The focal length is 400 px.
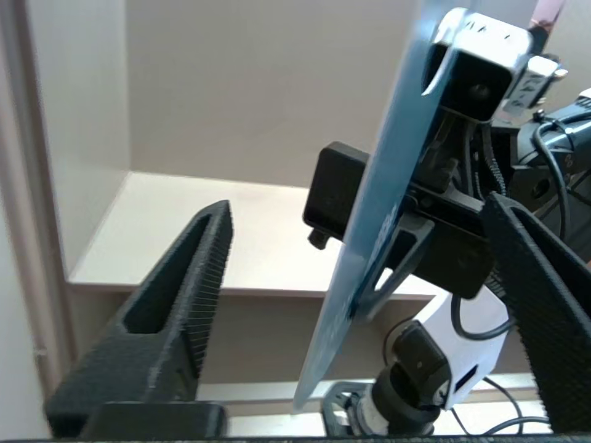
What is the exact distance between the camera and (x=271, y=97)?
0.939 meters

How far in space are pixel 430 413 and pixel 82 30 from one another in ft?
2.368

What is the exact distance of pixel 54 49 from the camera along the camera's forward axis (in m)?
0.536

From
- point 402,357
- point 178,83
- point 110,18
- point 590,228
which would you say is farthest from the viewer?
point 178,83

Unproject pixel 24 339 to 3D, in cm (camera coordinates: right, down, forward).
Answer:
(-38.7, 17.0, 59.3)

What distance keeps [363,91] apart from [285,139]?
0.224 meters

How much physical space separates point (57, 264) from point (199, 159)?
0.444 meters

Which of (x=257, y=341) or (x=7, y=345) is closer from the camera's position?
(x=7, y=345)

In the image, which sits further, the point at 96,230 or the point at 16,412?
the point at 96,230

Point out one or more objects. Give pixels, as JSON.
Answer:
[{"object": "sign", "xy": [383, 203]}]

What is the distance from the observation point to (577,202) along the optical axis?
370 millimetres

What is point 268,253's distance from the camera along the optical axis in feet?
2.700

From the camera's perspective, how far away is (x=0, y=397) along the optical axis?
539mm

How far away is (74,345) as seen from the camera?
0.698m

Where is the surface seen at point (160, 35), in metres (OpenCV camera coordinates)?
(-0.274, -0.379, 0.838)

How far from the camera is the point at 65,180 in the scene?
0.606 m

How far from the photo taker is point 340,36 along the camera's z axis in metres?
0.901

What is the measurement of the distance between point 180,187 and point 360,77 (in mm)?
502
